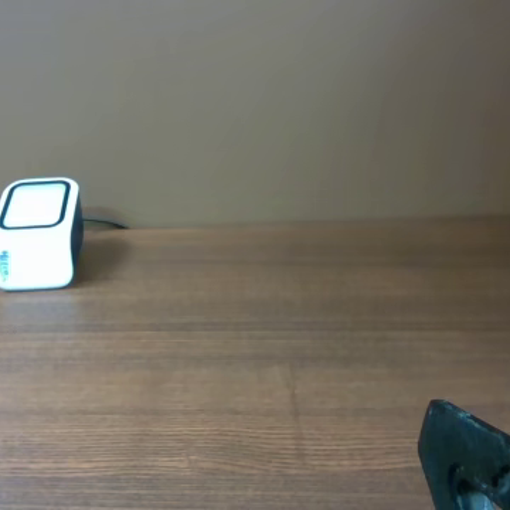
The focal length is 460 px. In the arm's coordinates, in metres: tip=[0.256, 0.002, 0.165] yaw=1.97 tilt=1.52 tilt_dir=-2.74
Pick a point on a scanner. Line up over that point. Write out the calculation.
Scanner: at (34, 233)
Going straight down, the gripper lands: below the picture
Gap right in the picture: about -0.181 m
Gap up in the picture: about 0.366 m
Picture right, in the arm's axes = (cos(yaw), sin(yaw)) = (cos(1.97), sin(1.97)) = (-0.389, 0.921)
Picture up, in the arm's axes = (-sin(yaw), cos(yaw)) = (-0.921, -0.389)
Move = gap right * picture right + gap up * picture up = -0.181 * (-0.389, 0.921) + 0.366 * (-0.921, -0.389) = (-0.267, -0.309) m
New position = tip + move = (0.256, 0.002) + (-0.267, -0.309) = (-0.011, -0.307) m
Length of the move = sqrt((-0.267)^2 + (-0.309)^2) = 0.408 m
Lined up already (within 0.02 m)? 0.408 >= 0.02, so no
